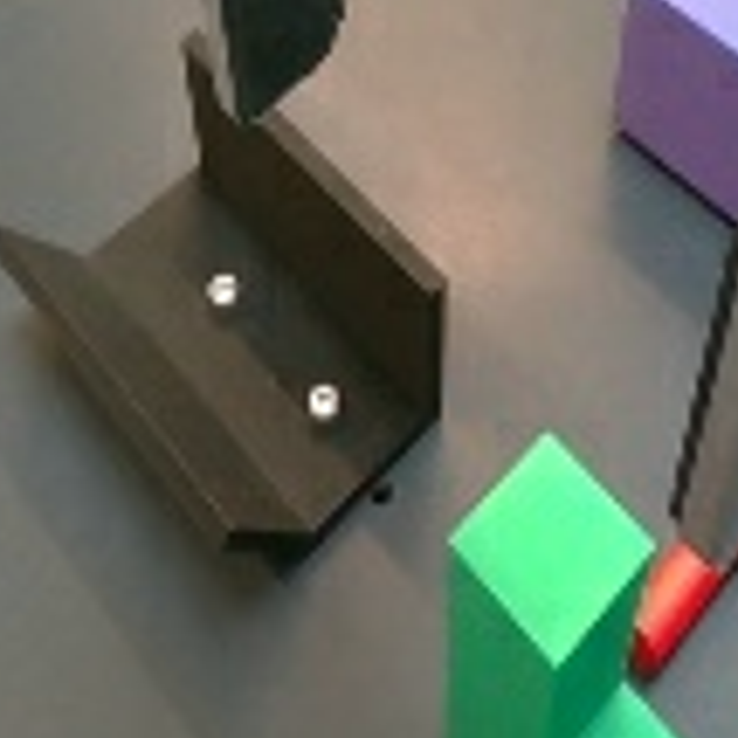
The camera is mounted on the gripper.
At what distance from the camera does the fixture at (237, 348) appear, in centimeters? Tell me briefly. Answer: Close to 36.6 centimetres.
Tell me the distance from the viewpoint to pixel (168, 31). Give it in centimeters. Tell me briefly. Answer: About 45.6 centimetres.
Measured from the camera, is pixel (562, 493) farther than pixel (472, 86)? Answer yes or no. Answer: No
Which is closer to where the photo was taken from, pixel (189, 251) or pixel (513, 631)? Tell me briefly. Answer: Should be pixel (513, 631).
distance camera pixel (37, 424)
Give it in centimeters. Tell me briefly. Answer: It's 36.2 centimetres away.
